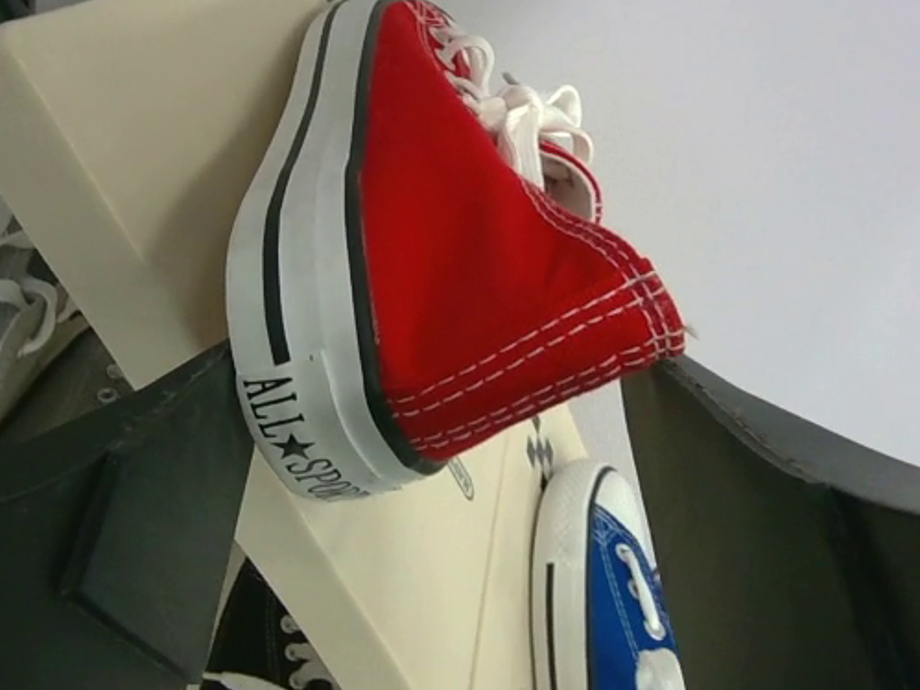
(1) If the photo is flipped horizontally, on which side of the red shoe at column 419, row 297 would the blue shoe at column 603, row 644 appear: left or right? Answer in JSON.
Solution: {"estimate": "left"}
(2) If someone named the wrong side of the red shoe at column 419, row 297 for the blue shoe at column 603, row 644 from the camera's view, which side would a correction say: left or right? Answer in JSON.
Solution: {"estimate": "right"}
